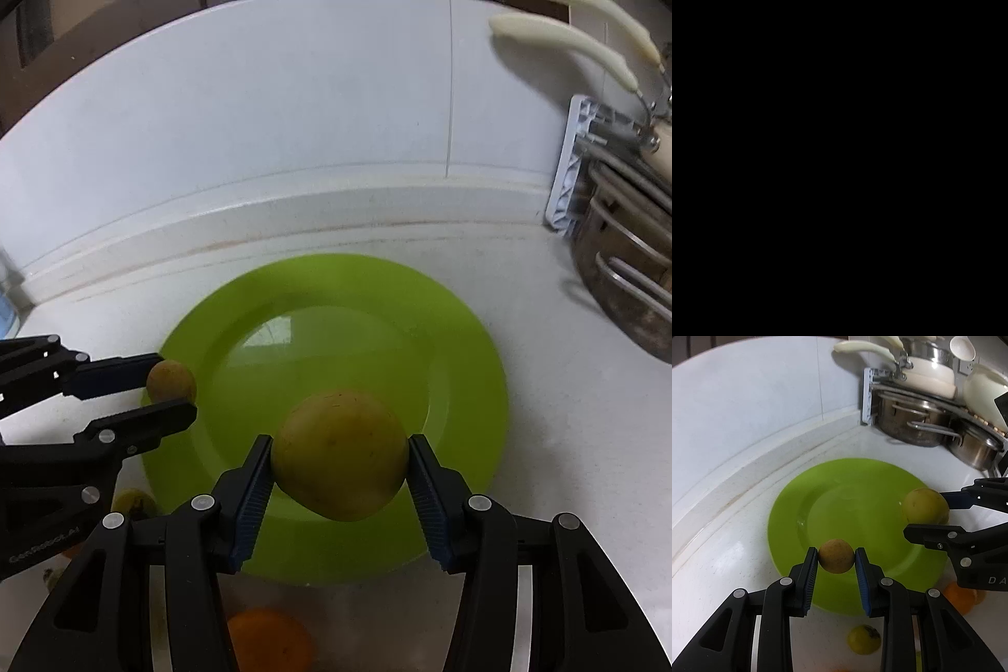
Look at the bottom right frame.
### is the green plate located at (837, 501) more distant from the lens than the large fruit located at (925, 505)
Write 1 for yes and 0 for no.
1

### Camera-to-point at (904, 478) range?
22.2 centimetres

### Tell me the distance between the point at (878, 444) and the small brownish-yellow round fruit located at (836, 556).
28.8 centimetres

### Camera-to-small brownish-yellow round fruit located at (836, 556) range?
10.9 centimetres

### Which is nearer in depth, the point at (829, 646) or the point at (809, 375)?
The point at (829, 646)

